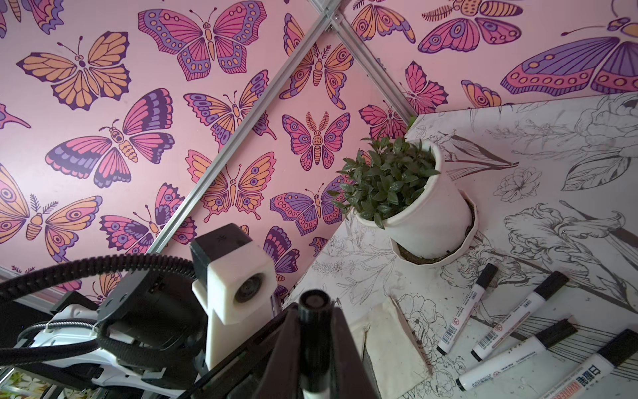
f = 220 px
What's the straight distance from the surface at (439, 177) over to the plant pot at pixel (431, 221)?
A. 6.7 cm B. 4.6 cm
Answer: A
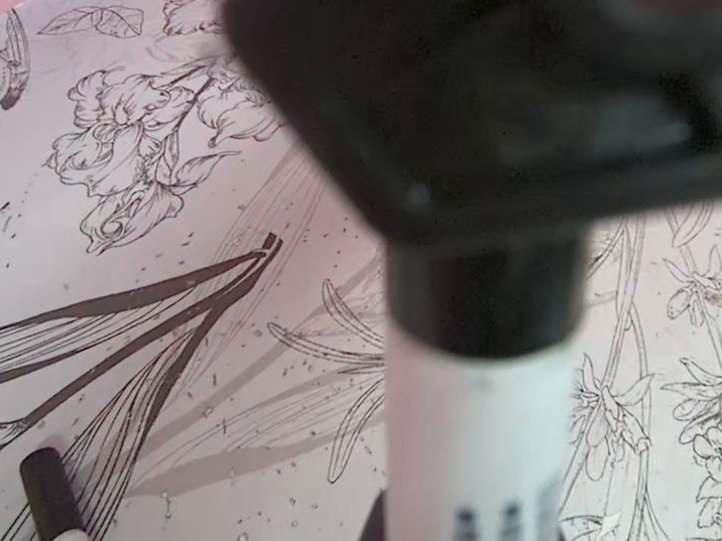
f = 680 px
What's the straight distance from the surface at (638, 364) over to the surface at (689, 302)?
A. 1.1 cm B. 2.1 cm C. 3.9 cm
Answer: C
